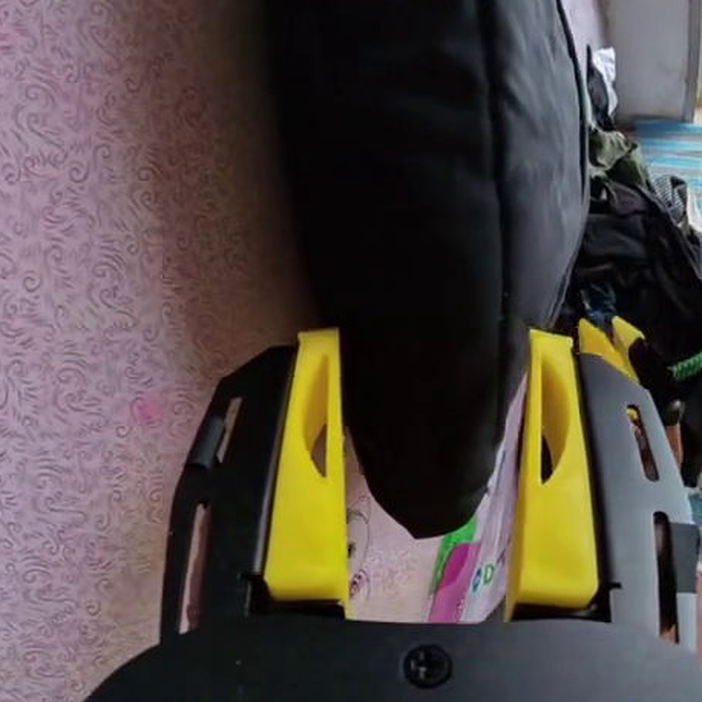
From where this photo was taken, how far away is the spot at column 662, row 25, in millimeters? 1455mm.
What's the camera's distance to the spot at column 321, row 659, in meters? 0.049m.
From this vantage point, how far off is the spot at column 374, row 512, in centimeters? 39.1cm.
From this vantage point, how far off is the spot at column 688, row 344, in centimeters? 84.1cm.
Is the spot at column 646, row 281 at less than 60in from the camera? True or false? True.
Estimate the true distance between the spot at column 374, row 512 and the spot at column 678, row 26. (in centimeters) 269.2cm.
